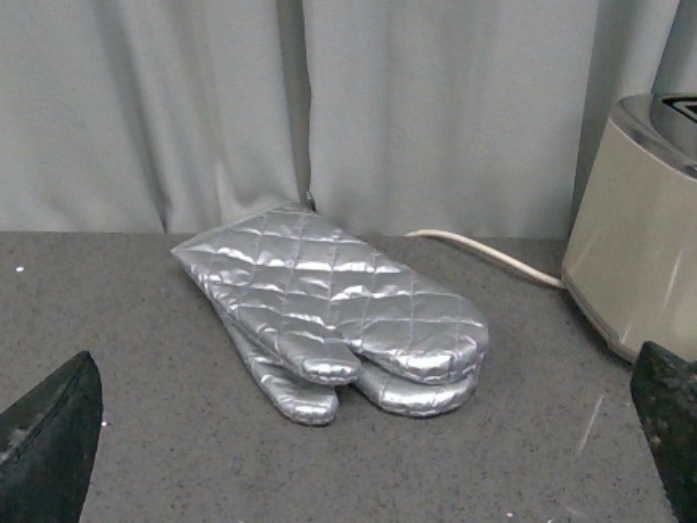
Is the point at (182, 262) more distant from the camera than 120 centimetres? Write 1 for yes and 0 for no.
0
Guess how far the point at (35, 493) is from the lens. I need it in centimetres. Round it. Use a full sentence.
In this image, the depth of the point at (35, 493) is roughly 8 centimetres.
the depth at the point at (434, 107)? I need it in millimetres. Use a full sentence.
The point at (434, 107) sits 600 millimetres from the camera.
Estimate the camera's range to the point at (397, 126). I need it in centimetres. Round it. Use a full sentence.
Seen from the camera, the point at (397, 126) lies at a depth of 61 centimetres.
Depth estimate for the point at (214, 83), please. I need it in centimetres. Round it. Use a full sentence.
The range from the camera to the point at (214, 83) is 57 centimetres.
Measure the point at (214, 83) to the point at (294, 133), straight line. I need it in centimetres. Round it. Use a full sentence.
As the crow flies, the point at (214, 83) to the point at (294, 133) is 9 centimetres.
